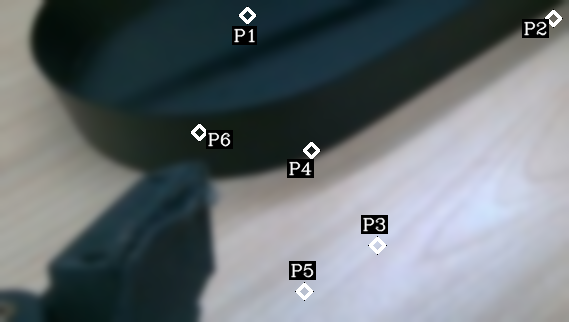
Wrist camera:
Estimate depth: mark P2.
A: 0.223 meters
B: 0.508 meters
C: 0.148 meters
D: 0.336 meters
A: 0.223 meters
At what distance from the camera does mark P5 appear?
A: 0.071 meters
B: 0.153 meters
B: 0.153 meters
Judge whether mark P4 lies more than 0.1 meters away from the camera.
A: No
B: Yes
B: Yes
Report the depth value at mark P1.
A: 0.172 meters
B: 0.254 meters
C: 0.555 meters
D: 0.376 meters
B: 0.254 meters
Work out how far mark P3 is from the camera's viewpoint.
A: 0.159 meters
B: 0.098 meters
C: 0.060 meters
A: 0.159 meters
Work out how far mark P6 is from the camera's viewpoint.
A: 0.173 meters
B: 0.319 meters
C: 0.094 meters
A: 0.173 meters
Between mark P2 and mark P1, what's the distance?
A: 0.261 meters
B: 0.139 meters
B: 0.139 meters
